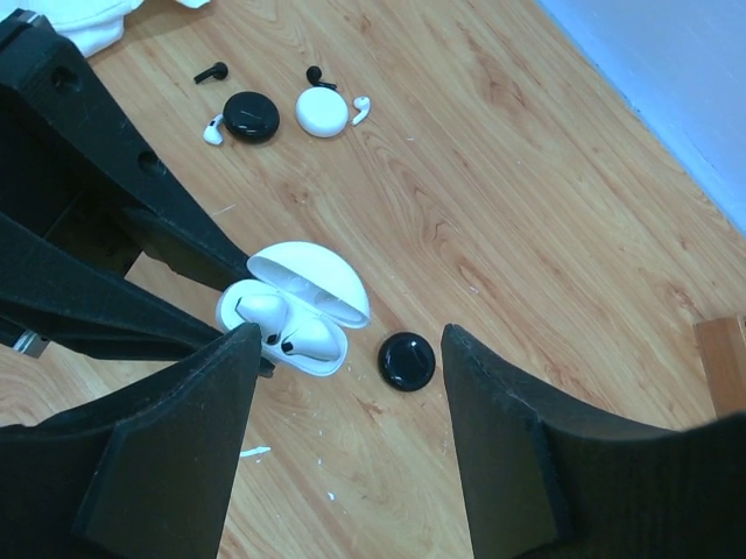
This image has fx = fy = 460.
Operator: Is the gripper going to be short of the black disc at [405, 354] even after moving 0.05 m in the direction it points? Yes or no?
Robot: yes
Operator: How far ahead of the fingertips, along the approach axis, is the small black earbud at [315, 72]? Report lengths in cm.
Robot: approx. 35.2 cm
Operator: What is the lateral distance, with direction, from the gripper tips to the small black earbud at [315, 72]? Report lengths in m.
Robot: left by 0.047 m
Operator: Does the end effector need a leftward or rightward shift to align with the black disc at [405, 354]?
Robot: right
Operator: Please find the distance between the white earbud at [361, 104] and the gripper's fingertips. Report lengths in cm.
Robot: approx. 35.2 cm
